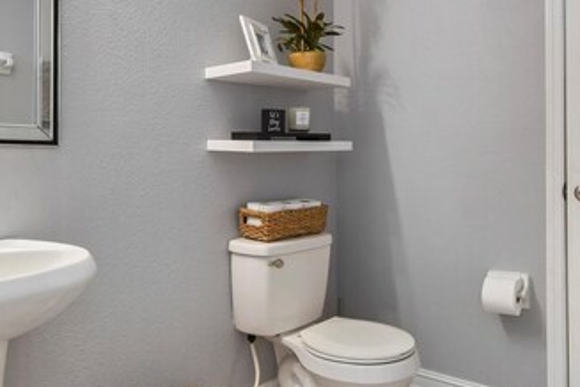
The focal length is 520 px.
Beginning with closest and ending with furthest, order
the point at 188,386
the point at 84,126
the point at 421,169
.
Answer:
the point at 84,126 → the point at 188,386 → the point at 421,169

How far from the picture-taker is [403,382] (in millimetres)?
1769

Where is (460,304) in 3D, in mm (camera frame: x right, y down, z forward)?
(728, 465, 2220)

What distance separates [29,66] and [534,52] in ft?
5.77

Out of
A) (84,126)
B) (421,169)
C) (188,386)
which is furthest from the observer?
(421,169)

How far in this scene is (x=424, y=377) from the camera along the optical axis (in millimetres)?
2341

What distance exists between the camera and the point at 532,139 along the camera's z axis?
6.47 ft

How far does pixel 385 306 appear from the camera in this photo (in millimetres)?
2456

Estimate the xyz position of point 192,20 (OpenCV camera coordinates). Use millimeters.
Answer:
(-351, -630, 1844)

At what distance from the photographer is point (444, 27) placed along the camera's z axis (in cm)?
215

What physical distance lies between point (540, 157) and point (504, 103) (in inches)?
9.9

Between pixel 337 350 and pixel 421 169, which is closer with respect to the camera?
pixel 337 350

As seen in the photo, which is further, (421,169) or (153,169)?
(421,169)

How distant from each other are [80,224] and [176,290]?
44cm

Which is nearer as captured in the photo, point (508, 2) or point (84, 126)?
point (84, 126)

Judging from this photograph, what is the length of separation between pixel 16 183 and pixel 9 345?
429 millimetres

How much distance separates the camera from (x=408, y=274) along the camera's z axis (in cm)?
236

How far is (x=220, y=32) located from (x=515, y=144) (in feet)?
4.06

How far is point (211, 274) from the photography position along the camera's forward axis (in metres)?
1.99

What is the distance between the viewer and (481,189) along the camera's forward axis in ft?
6.95

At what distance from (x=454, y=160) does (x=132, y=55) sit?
1353 millimetres

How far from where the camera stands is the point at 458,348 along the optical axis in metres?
2.24

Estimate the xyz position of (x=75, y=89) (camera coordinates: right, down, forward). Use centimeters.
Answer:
(-63, -31, 154)
